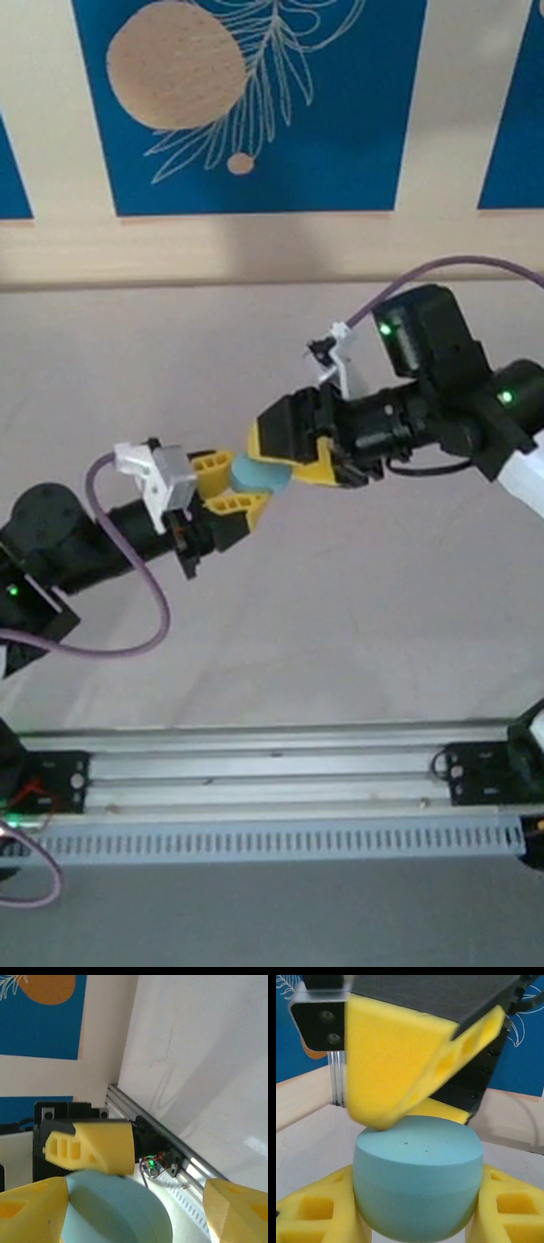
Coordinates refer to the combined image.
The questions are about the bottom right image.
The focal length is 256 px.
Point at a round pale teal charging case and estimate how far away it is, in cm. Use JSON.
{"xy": [417, 1181], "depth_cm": 6.1}
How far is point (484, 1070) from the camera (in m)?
0.148
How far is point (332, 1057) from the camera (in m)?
0.868
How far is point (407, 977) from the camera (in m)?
0.081
